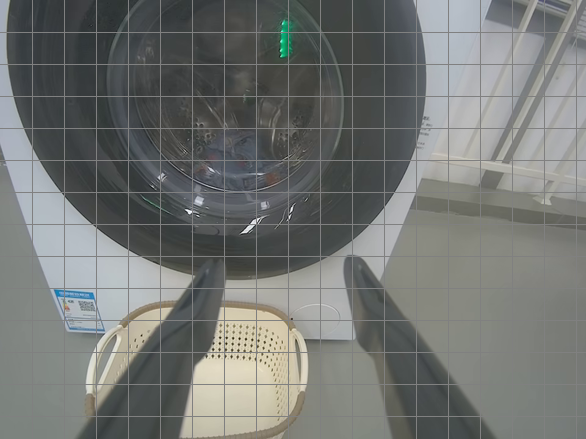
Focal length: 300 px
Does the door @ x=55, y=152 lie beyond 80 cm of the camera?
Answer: no
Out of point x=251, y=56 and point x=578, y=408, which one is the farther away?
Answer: point x=578, y=408
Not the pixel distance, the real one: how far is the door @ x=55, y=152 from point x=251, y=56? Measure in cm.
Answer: 27 cm
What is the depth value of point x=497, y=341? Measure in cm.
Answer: 73 cm
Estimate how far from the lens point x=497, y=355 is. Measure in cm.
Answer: 69 cm
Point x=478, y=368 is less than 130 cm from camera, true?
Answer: yes
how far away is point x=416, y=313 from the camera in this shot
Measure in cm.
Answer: 77 cm
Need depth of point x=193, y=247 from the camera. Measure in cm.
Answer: 44 cm
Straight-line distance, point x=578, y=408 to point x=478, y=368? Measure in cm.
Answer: 20 cm
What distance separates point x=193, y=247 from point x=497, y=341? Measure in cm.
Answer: 75 cm
